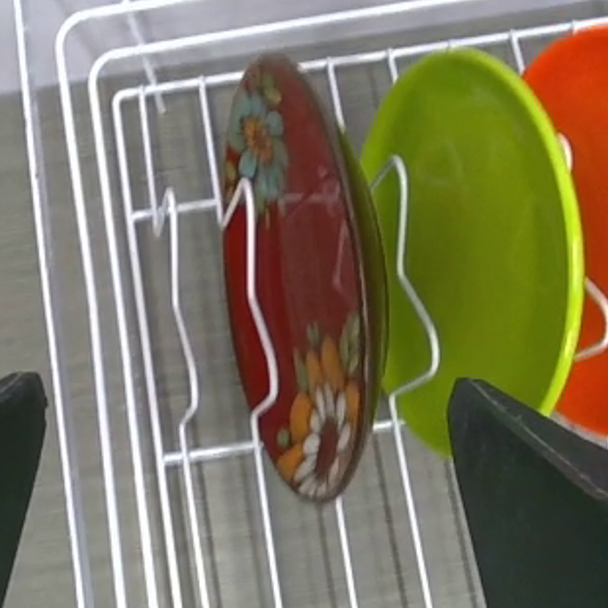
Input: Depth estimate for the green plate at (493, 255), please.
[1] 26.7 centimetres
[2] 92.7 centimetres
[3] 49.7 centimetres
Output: 1
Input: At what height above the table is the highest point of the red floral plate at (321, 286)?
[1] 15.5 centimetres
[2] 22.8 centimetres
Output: 1
